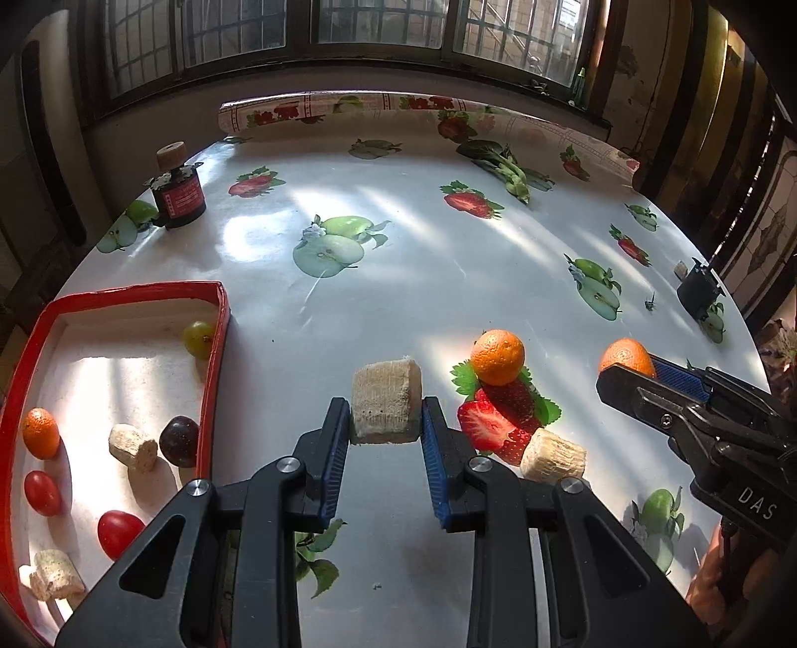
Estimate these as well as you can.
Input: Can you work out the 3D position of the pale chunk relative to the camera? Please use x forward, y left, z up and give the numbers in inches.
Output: (4.3, 0.0, -1.1)
